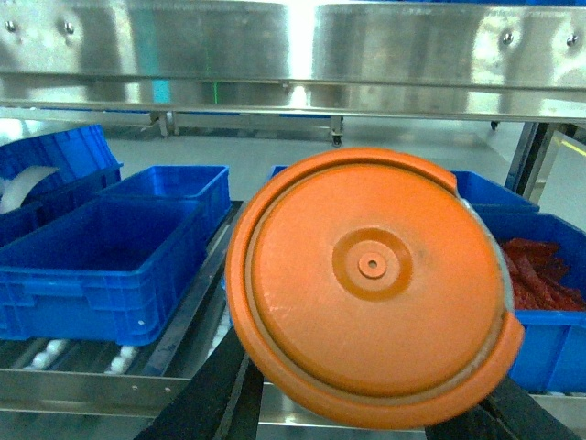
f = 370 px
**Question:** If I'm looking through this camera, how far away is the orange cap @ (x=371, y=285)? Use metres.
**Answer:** 0.066

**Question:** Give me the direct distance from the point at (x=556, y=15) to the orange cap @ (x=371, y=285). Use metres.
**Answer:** 0.365

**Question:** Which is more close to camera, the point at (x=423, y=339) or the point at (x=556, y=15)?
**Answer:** point at (x=423, y=339)

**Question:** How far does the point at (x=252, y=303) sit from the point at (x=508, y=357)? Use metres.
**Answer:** 0.046

